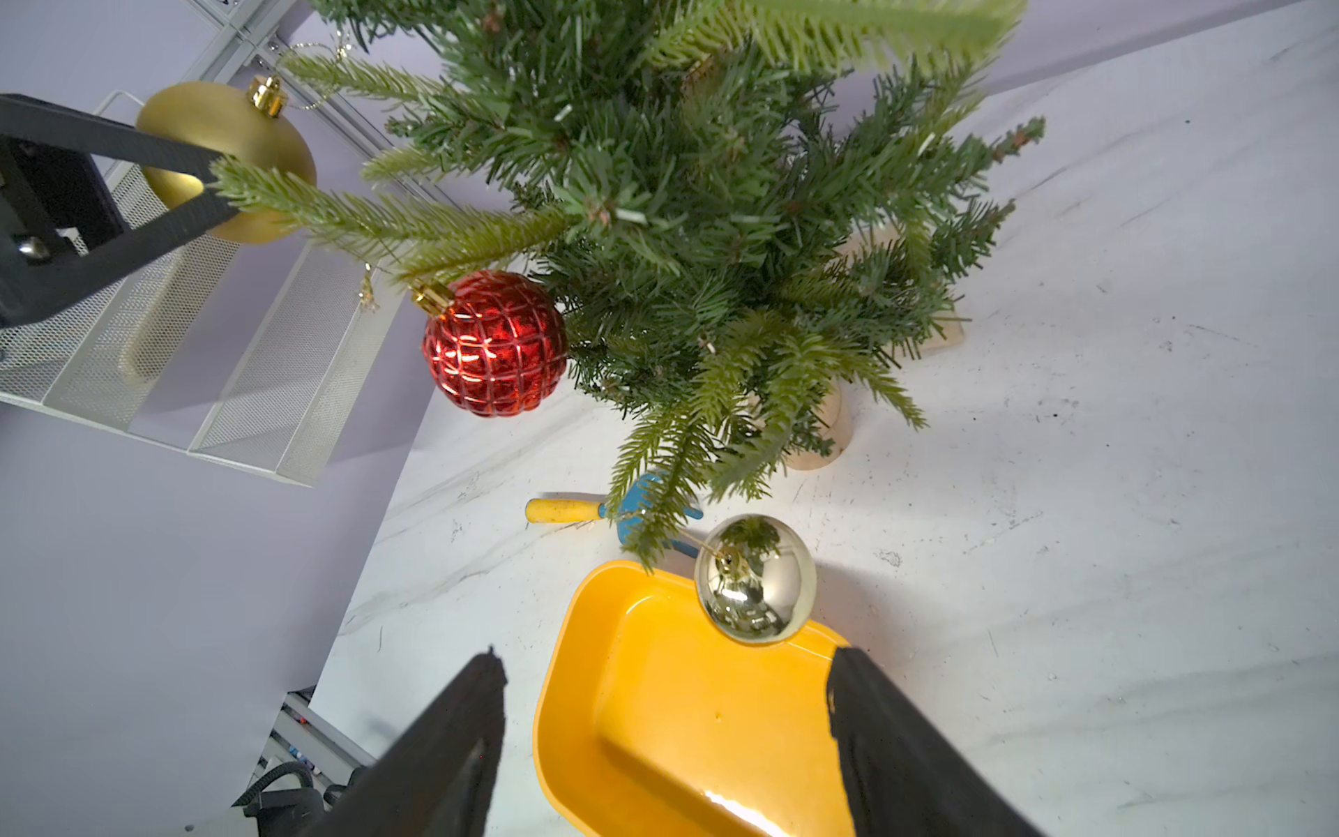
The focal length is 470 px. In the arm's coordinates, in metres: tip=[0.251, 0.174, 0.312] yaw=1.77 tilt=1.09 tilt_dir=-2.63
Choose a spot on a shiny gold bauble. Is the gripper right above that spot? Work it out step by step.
Shiny gold bauble: pixel (206, 114)
Going straight down, the gripper lands at: (891, 703)
Offset right in the picture ≈ -0.157 m
Offset up in the picture ≈ 0.183 m
Picture right, in the arm's axes = (cos(yaw), sin(yaw)) = (cos(1.77), sin(1.77)) = (-0.198, 0.980)
Picture up, in the arm's axes = (-sin(yaw), cos(yaw)) = (-0.980, -0.198)
Move = offset right · picture right + offset up · picture up = -0.157 · (-0.198, 0.980) + 0.183 · (-0.980, -0.198) = (-0.148, -0.190) m
New position = tip + move = (0.251, 0.174) + (-0.148, -0.190) = (0.103, -0.016) m
Length of the move = √((-0.148)² + (-0.190)²) = 0.241 m
Lined up (within 0.02 m)? 0.241 ≥ 0.02, so no
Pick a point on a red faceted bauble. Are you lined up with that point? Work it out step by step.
Red faceted bauble: pixel (495, 347)
Going straight down, the gripper lands at: (891, 703)
Offset right in the picture ≈ -0.074 m
Offset up in the picture ≈ 0.105 m
Picture right, in the arm's axes = (cos(yaw), sin(yaw)) = (cos(1.77), sin(1.77)) = (-0.198, 0.980)
Picture up, in the arm's axes = (-sin(yaw), cos(yaw)) = (-0.980, -0.198)
Move = offset right · picture right + offset up · picture up = -0.074 · (-0.198, 0.980) + 0.105 · (-0.980, -0.198) = (-0.088, -0.093) m
New position = tip + move = (0.251, 0.174) + (-0.088, -0.093) = (0.163, 0.081) m
Length of the move = √((-0.088)² + (-0.093)²) = 0.128 m
Lined up (within 0.02 m)? 0.128 ≥ 0.02, so no
